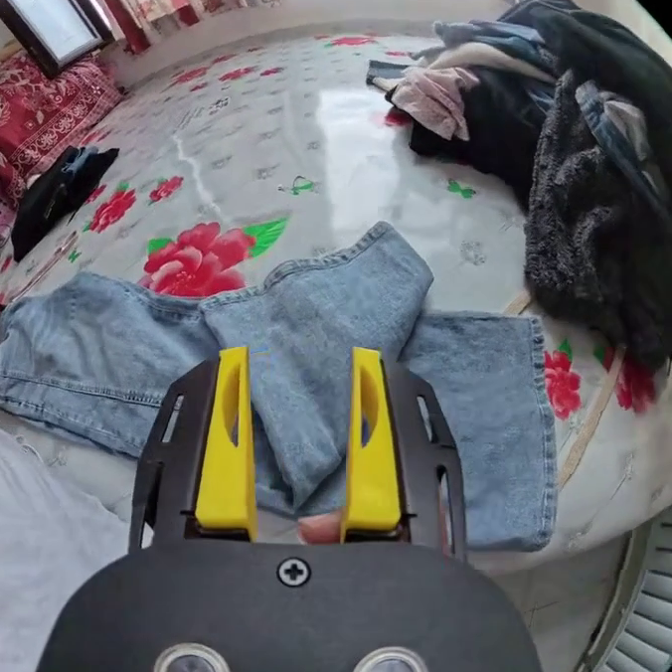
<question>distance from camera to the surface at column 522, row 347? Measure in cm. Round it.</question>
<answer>27</answer>
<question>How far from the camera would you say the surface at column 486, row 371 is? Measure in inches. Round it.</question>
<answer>10</answer>
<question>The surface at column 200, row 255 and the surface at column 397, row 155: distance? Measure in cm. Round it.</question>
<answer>36</answer>
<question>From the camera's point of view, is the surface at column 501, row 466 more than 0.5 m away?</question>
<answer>no</answer>
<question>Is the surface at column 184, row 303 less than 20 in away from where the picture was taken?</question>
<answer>yes</answer>
